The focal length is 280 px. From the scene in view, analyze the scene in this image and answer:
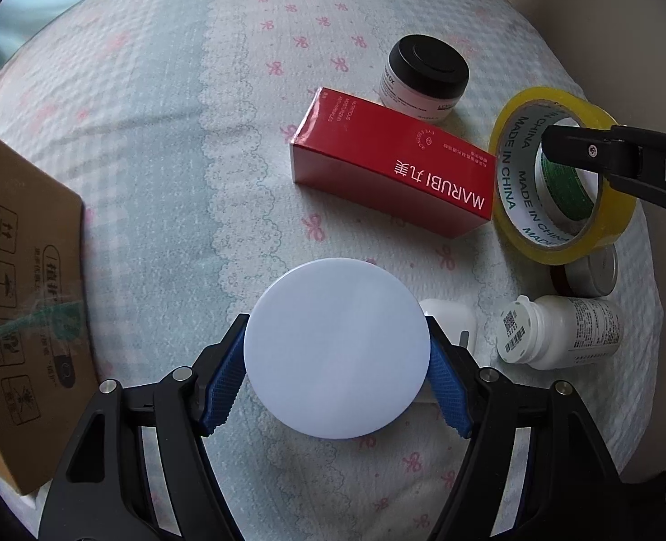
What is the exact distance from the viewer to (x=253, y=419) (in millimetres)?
118

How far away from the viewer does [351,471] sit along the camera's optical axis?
0.12 meters

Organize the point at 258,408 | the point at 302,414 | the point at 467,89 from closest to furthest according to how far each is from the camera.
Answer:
1. the point at 302,414
2. the point at 258,408
3. the point at 467,89

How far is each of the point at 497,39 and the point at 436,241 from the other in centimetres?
25.1

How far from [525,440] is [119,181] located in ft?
1.00

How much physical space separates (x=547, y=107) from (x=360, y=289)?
123 mm

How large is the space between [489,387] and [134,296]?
15.9 cm

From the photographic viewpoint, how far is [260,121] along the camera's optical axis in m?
0.14

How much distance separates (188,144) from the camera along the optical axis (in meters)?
0.13

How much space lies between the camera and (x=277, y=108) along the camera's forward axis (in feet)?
0.45

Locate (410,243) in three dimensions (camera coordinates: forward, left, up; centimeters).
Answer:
(13.7, -3.9, 1.4)

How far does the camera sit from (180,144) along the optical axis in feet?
0.43

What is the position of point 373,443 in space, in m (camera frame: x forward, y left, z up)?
(0.122, -0.020, -0.089)

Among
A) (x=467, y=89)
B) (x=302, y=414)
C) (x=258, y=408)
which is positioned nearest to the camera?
(x=302, y=414)

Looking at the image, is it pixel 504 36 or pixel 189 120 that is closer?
pixel 189 120

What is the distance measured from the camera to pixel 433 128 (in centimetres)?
10.5

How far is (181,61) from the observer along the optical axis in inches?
5.30

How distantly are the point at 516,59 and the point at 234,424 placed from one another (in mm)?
369

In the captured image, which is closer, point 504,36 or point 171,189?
point 171,189

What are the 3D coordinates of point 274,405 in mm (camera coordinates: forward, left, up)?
(80, 19, -43)

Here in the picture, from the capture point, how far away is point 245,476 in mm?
112

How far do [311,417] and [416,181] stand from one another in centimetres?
9.3

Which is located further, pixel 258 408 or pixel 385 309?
pixel 258 408
